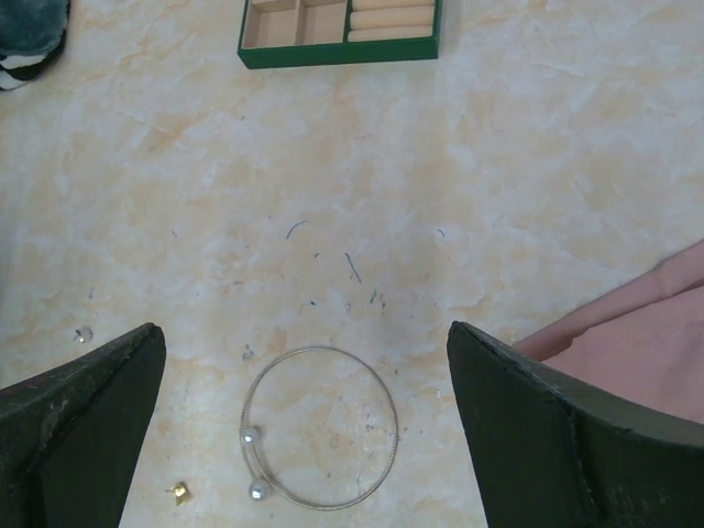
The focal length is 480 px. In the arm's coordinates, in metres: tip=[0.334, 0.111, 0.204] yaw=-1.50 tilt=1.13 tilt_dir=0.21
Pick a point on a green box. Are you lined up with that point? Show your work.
Green box: at (284, 24)
Spot straight below the gripper: (389, 361)
Error right in the picture ≈ -0.076 m
Error up in the picture ≈ 0.277 m
Picture right, in the arm's axes = (cos(yaw), sin(yaw)) = (cos(-1.50), sin(-1.50)) = (0.071, -0.997)
Picture up, in the arm's axes = (-sin(yaw), cos(yaw)) = (0.997, 0.071)
Move = error right × picture right + error up × picture up = -0.076 × (0.071, -0.997) + 0.277 × (0.997, 0.071) = (0.271, 0.095) m
Goal = tip + move = (0.334, 0.111) + (0.271, 0.095) = (0.605, 0.206) m
Length of the move = √(0.271² + 0.095²) = 0.287 m
Lined up (within 0.02 m)? 0.287 ≥ 0.02, so no
